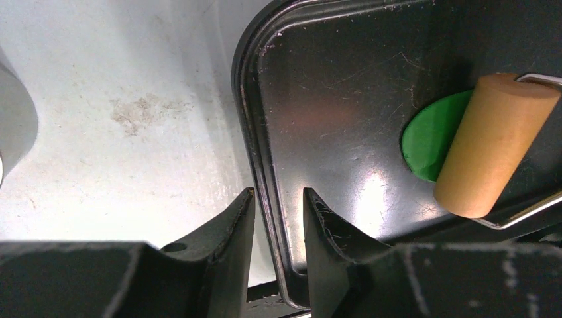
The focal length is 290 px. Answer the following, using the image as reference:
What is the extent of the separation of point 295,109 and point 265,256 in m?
0.127

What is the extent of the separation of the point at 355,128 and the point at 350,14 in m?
0.069

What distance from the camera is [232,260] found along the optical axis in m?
0.074

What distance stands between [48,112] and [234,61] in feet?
0.301

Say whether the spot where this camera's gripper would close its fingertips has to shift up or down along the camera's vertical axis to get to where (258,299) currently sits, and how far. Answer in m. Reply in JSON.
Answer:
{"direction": "down", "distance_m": 0.108}

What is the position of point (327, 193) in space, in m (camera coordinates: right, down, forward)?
(0.033, 0.025, 0.212)

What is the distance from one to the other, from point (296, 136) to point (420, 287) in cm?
15.0

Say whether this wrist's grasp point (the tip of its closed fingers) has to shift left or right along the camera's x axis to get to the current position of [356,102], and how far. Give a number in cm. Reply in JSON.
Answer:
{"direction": "right", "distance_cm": 4.9}

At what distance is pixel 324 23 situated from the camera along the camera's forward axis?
0.148 metres

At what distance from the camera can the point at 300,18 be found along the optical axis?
0.470 feet

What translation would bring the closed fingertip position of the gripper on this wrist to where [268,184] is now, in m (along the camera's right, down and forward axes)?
(-0.008, -0.001, 0.042)

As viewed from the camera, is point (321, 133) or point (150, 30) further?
point (321, 133)

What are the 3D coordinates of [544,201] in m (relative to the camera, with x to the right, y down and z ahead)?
(0.264, 0.042, 0.285)

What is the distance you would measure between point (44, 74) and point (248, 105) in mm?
93

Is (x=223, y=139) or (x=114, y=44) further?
(x=223, y=139)

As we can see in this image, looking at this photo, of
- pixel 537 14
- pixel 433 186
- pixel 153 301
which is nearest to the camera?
pixel 153 301

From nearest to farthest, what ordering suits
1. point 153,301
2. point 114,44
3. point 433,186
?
point 153,301, point 114,44, point 433,186

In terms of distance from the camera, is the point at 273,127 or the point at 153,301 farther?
the point at 273,127

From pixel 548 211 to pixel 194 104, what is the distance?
0.371 metres

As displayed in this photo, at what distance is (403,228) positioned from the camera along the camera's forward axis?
10.30 inches

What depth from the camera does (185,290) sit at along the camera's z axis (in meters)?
0.048

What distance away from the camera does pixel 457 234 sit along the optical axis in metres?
0.281

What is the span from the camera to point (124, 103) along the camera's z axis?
141mm

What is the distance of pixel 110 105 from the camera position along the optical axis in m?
0.140

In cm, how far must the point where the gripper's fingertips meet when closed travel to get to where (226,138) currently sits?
4.6

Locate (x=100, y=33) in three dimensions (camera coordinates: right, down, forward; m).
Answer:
(-0.080, -0.055, 0.124)

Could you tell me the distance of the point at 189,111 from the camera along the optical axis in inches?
5.99
